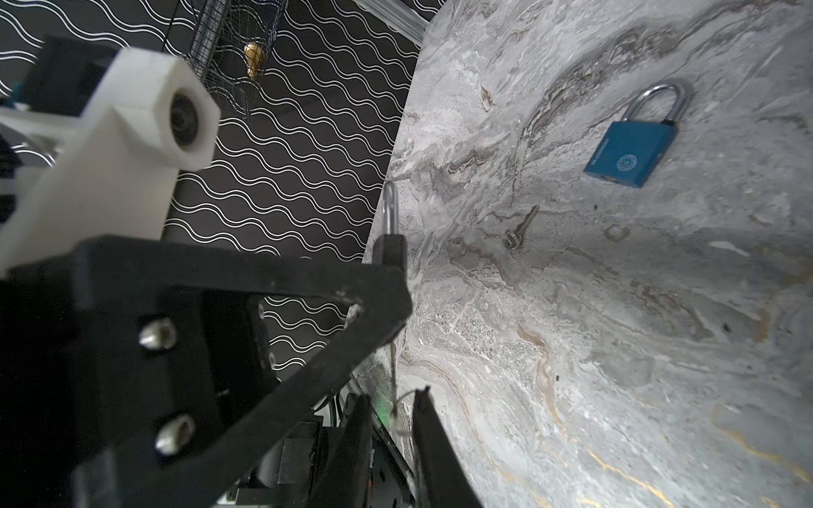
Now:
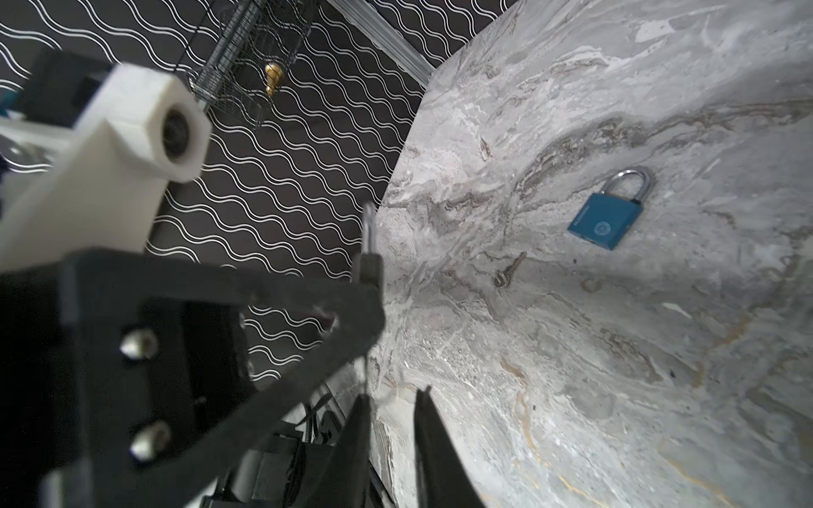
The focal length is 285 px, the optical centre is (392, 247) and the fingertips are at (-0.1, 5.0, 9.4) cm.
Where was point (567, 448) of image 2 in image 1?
[598, 422]
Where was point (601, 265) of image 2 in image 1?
[628, 207]
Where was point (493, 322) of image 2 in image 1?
[506, 288]
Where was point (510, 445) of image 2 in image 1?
[532, 421]
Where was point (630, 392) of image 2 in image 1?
[672, 353]
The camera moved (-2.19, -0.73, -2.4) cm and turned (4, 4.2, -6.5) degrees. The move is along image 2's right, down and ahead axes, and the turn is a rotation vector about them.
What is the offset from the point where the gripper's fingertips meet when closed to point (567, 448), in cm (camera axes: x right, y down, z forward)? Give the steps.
Match in image 1: (598, 422)
Lens distortion: small, but non-square pixels can throw off triangulation
Estimated depth ≈ 19.2 cm
Right of the camera ≈ 11.9 cm
Down from the camera ≈ 12.8 cm
From the fingertips = (right, down, depth) - fingertips = (11.9, 12.8, 19.2) - (-0.1, 5.0, 9.4) = (12.0, 7.8, 9.8) cm
If I closed now, would that point be between the fingertips? no
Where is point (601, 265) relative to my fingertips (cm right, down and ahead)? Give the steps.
Match in image 1: (628, 207)
Lens distortion: small, but non-square pixels can throw off triangulation
Estimated depth ≈ 21.9 cm
Right of the camera ≈ 16.2 cm
Down from the camera ≈ 1.3 cm
From the fingertips = (right, down, depth) - fingertips = (16.2, 1.3, 21.9) - (-0.1, 5.0, 9.4) = (16.3, -3.7, 12.5) cm
If I closed now, would that point be between the fingertips? no
